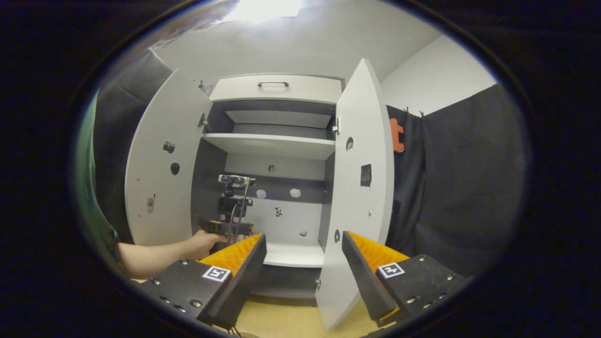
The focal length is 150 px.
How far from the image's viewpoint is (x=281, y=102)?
469 mm

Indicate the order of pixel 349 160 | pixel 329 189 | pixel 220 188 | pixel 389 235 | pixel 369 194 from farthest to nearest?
pixel 389 235, pixel 220 188, pixel 329 189, pixel 349 160, pixel 369 194

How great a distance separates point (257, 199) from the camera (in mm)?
663

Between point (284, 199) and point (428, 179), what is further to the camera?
point (428, 179)

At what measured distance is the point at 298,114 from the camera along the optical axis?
0.562 metres

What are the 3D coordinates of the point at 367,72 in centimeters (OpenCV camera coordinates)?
(12.7, -21.5, 20.6)

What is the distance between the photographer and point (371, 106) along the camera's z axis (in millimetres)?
210

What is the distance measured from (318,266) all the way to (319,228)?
249 millimetres

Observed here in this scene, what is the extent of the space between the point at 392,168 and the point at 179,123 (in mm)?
485

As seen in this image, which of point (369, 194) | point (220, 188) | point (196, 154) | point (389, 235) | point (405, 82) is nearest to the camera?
point (369, 194)

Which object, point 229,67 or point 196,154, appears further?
point 229,67

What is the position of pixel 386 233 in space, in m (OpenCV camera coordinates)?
(0.112, 0.091, 0.159)

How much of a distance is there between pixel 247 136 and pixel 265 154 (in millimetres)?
222

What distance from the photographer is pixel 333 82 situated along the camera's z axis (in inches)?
18.82

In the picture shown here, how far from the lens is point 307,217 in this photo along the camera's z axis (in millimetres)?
682

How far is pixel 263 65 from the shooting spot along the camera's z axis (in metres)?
1.591

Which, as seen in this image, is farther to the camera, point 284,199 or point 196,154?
point 284,199

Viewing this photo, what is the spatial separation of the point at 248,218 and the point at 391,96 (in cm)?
212.8

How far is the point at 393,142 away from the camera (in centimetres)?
83.9

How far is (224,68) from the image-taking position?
4.953ft

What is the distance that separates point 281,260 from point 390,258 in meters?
0.480

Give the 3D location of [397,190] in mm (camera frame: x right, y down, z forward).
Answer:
(618, 132, 812)

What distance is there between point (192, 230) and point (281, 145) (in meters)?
0.461
